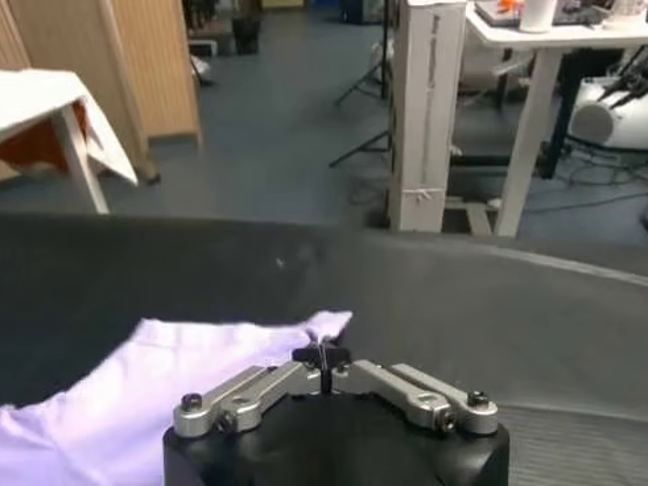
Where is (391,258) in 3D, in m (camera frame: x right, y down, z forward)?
(0.055, 0.013, 0.360)

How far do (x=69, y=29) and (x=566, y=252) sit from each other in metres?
2.143

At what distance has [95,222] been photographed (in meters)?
0.424

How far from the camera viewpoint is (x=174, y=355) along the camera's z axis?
27.5 centimetres

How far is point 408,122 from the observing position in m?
1.029

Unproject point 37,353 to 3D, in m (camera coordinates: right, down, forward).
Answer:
(-0.201, 0.077, 0.290)

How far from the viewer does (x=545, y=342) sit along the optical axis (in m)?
0.285

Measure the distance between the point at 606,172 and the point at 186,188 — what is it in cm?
202.3

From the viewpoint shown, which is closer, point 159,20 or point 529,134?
point 529,134

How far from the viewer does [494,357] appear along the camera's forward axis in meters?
0.277

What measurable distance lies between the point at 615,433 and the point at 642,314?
0.104 m

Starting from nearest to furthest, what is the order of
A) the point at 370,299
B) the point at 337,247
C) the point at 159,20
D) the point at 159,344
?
1. the point at 159,344
2. the point at 370,299
3. the point at 337,247
4. the point at 159,20

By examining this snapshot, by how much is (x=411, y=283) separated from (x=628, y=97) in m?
1.667

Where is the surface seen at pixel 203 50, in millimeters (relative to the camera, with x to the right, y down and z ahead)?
(-1265, -2012, 4506)

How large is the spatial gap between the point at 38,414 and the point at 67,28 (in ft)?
6.851

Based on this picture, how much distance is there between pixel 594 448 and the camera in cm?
22.9

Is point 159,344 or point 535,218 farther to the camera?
point 535,218

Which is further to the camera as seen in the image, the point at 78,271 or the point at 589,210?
the point at 589,210

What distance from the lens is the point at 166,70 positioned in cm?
227.1

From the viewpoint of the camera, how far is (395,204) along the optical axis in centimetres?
134.3

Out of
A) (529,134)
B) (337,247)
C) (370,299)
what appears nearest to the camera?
(370,299)

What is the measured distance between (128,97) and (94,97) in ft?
0.576

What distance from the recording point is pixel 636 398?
252 mm
